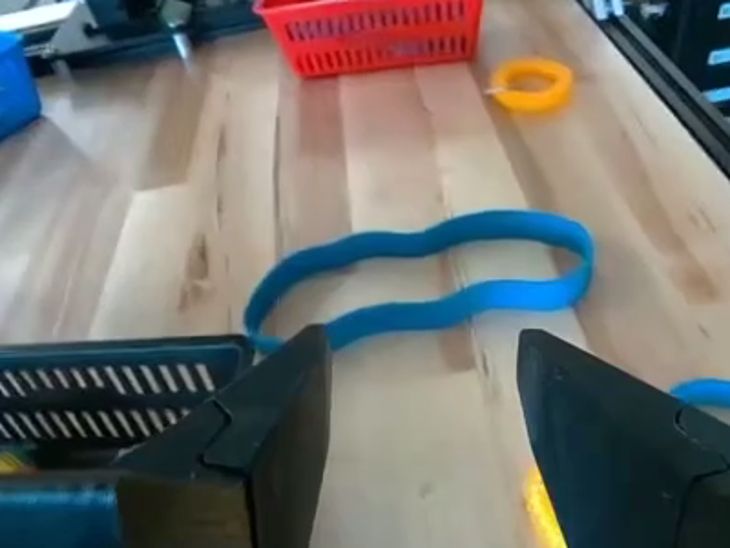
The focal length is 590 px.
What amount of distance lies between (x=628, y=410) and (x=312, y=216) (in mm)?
253

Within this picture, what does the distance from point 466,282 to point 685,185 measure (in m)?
0.12

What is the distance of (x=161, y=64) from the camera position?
0.48m

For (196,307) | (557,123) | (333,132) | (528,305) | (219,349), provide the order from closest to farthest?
(219,349) → (528,305) → (196,307) → (557,123) → (333,132)

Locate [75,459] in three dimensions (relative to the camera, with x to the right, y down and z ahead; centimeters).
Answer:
(-11.4, 7.3, 23.3)

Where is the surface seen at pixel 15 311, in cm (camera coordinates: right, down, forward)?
(-18.1, 1.9, 30.6)

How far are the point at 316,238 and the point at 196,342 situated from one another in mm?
118

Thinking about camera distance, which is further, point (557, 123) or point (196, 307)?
point (557, 123)

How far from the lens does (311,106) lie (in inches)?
15.49

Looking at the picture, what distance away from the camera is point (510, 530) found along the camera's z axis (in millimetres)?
189

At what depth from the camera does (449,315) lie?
247 mm

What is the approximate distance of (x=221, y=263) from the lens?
0.30 m

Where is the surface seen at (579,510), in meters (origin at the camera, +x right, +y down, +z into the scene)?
(0.030, 0.033, 0.083)

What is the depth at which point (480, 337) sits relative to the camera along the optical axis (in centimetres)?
24.2

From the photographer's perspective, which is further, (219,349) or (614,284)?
(614,284)

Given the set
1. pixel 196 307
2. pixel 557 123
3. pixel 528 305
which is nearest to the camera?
pixel 528 305

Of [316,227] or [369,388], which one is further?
[316,227]

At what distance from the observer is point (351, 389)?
0.24m

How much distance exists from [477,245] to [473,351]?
0.196ft

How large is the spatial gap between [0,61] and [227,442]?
1.487 feet

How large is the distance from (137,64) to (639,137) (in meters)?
0.40

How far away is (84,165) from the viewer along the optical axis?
39.6 cm

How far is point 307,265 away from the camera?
0.28 m
